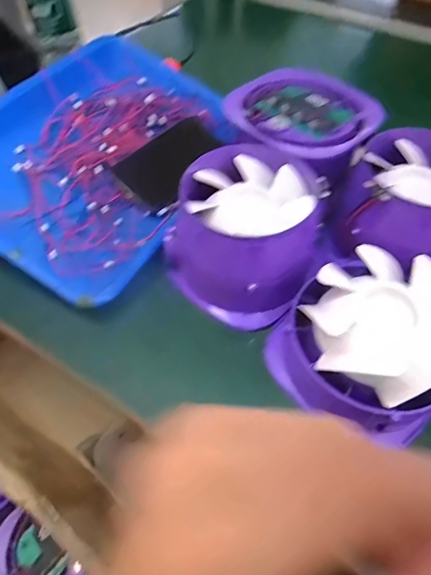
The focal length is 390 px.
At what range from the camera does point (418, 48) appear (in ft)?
2.421

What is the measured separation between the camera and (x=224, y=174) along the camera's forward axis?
1.152 ft

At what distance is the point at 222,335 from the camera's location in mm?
377

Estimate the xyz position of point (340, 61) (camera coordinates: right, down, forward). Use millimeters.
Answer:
(273, -494, 858)

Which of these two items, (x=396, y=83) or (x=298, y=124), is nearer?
(x=298, y=124)

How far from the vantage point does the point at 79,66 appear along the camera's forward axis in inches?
18.87

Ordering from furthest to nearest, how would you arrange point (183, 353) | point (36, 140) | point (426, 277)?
1. point (36, 140)
2. point (183, 353)
3. point (426, 277)

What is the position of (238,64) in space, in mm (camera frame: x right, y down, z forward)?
(59, -568, 1004)

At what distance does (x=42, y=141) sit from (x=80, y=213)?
0.111 meters

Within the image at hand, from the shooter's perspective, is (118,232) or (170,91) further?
(170,91)

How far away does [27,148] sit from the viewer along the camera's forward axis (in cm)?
43.5

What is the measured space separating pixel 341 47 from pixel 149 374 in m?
0.807

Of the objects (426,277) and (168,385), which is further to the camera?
(168,385)

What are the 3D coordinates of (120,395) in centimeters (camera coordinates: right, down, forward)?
(-9.3, 10.6, 38.7)

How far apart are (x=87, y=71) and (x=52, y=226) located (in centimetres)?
22.6

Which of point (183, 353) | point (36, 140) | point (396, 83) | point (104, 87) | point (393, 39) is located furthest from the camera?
point (396, 83)

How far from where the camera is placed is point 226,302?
36.8cm

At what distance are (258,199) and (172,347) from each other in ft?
0.544

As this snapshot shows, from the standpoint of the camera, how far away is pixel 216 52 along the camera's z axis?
984 millimetres

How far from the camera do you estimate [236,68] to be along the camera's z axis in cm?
101.2

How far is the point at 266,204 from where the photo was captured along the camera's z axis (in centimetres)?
34.8

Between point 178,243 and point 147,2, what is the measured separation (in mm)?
1678

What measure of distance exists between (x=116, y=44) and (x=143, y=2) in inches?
55.52
